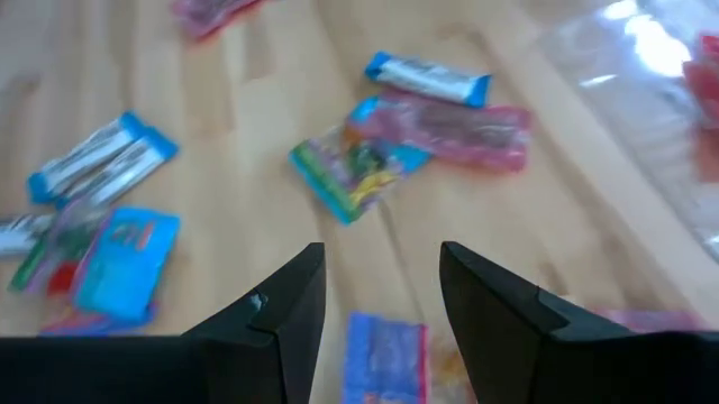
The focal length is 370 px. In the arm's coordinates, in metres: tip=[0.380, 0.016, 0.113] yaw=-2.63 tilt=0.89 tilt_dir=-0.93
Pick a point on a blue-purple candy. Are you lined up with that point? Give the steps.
Blue-purple candy: pixel (382, 359)
Spot straight below the gripper: (407, 330)
Error right in the image ≈ -0.015 m
Error up in the image ≈ -0.016 m
Image right, in the arm's axes = (cos(yaw), sin(yaw)) = (cos(-2.63), sin(-2.63)) = (-0.872, -0.490)
Image up, in the arm's axes = (-sin(yaw), cos(yaw)) = (0.490, -0.872)
Move = error right × image right + error up × image up = -0.015 × (-0.872, -0.490) + (-0.016) × (0.490, -0.872) = (0.005, 0.021) m
Goal = tip + move = (0.380, 0.016) + (0.005, 0.021) = (0.385, 0.037) m
Distance to move = √(0.005² + 0.021²) = 0.022 m
Lined up (within 0.02 m)? 0.022 ≥ 0.02, so no
